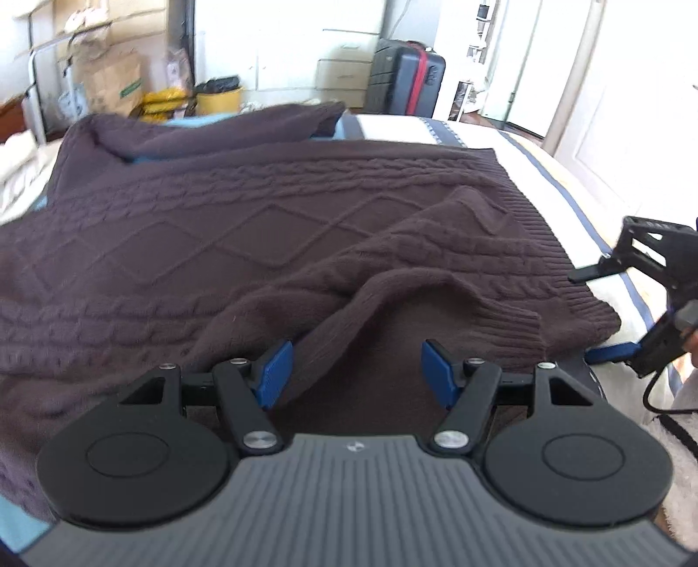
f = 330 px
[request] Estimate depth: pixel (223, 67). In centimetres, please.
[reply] 138.8cm
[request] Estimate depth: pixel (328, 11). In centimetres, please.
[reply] 138.0cm
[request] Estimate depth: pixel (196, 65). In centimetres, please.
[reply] 131.0cm
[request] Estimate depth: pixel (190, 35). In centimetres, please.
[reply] 118.0cm
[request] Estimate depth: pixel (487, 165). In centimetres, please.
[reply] 39.8cm
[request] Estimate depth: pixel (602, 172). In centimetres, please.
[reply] 142.7cm
